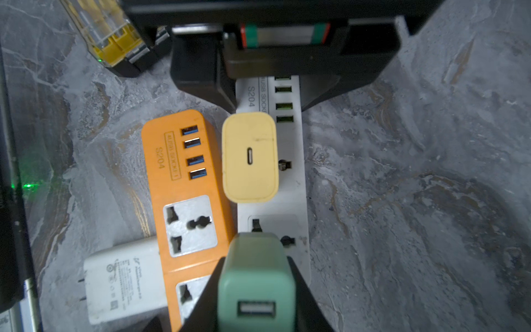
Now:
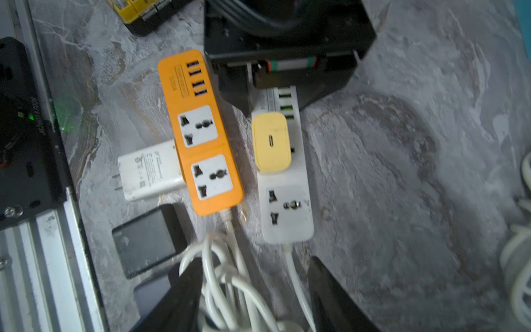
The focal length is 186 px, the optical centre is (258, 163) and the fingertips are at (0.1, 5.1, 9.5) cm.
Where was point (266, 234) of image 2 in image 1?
out of view
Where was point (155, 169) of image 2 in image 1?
[133, 284]
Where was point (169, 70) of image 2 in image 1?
[156, 139]
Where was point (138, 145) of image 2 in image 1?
[118, 230]
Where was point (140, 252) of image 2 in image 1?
out of view
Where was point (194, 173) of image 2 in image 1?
[180, 297]
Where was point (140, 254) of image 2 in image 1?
out of view
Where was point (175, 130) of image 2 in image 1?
[158, 229]
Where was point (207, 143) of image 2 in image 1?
[200, 253]
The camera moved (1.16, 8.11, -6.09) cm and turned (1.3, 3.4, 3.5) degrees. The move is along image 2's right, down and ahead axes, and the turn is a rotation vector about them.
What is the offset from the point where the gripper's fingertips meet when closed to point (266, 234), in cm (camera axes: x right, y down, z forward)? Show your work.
In image 1: out of view, so can't triangulate
Depth ≈ 17.7 cm
Right of the camera ≈ 0.8 cm
Down from the camera ≈ 6.3 cm
Offset = (right, down, depth) − fingertips = (0.8, 6.3, 17.7) − (0.1, 5.1, 9.5) = (0.7, 1.2, 8.2) cm
Would closing now pinch that exact spot? no
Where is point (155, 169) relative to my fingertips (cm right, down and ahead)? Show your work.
In image 1: (133, 284)
Lens distortion: small
Corrected for the turn = (133, 284) rotated by (-1.3, -3.4, -3.5) degrees = (122, 304)
Parallax in y = 304 − 169 = 135 px
Pixels from centre = 304 − 163 = 141 px
Depth = (focal length × move down − pixels from centre × move ahead) / parallax = (186 × 8.11 − 141 × (-6.09)) / 135 = (1508.46 − (-858.69)) / 135 = 2367.15 / 135 = 17.5 cm
Right of the camera = (x − centre x) × depth / focal length = (155 − 258) × 17.5 / 186 = -9.7 cm
Down from the camera = (y − centre y) × depth / focal length = (169 − 163) × 17.5 / 186 = 0.6 cm
Offset = (right, down, depth) − fingertips = (-9.7, 0.6, 17.5) − (0.1, 5.1, 9.5) = (-9.8, -4.5, 8.0) cm
Would closing now pinch that exact spot? no
